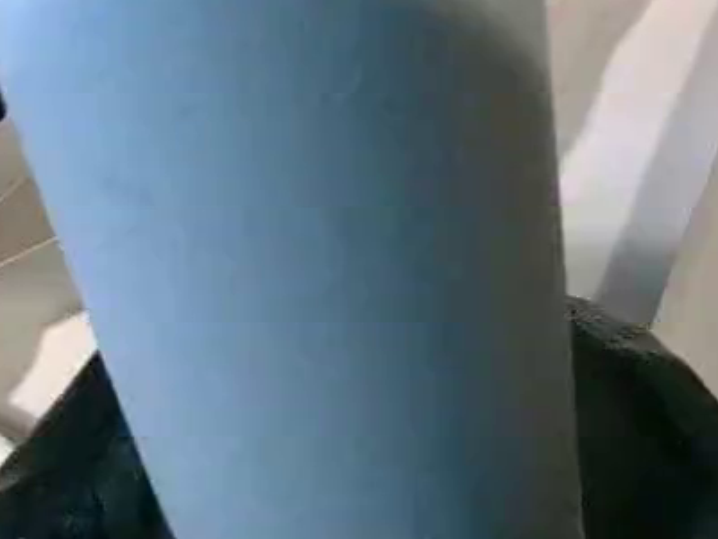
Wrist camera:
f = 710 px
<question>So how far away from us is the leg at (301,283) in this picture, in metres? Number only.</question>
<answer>0.05</answer>
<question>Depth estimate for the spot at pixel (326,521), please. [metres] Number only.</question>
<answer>0.06</answer>
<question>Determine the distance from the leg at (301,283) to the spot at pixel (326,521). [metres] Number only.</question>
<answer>0.02</answer>
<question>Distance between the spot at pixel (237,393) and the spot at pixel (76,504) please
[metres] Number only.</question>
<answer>0.02</answer>
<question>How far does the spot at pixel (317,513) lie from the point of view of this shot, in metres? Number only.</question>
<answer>0.06</answer>
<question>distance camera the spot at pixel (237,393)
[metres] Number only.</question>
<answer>0.06</answer>
